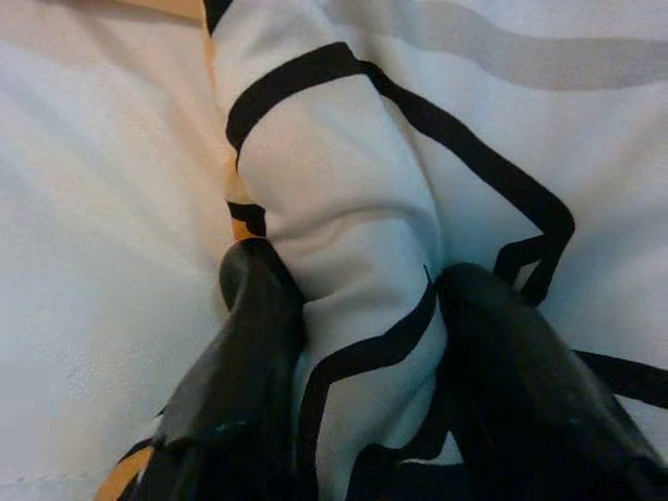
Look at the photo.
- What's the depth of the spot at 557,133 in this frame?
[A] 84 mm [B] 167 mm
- [A] 84 mm
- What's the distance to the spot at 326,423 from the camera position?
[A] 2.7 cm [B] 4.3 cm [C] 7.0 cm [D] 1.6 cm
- [C] 7.0 cm
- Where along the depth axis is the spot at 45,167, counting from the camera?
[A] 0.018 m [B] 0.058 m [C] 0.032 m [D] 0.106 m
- [D] 0.106 m
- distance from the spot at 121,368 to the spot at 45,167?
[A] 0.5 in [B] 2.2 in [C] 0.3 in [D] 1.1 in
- [B] 2.2 in
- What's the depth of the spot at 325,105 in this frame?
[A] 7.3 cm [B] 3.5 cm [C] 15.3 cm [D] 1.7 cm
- [A] 7.3 cm
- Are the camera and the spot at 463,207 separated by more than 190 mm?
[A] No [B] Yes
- [A] No
